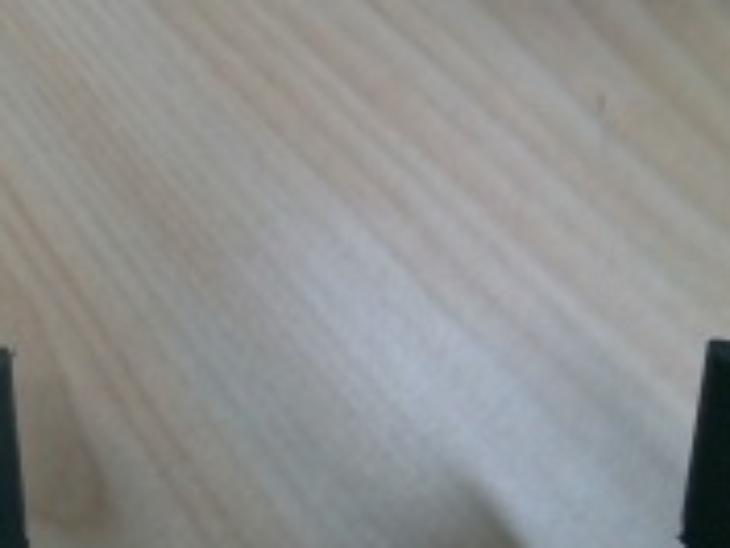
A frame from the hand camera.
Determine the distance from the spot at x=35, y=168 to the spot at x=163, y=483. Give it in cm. around 4.7 centimetres
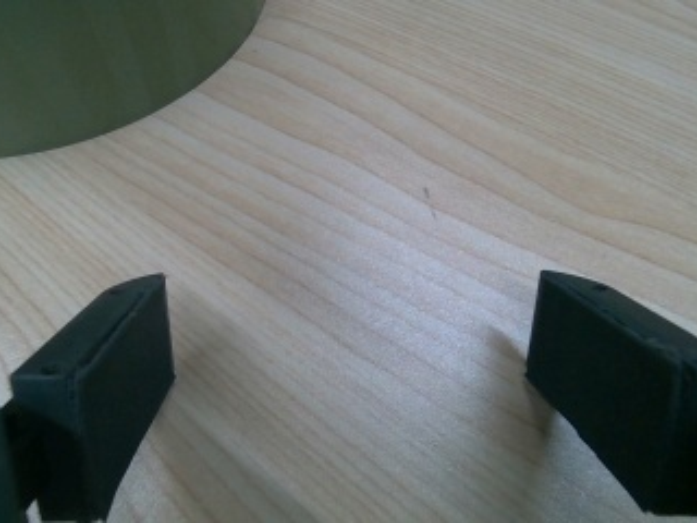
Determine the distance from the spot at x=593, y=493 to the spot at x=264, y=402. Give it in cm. around 6.6 centimetres
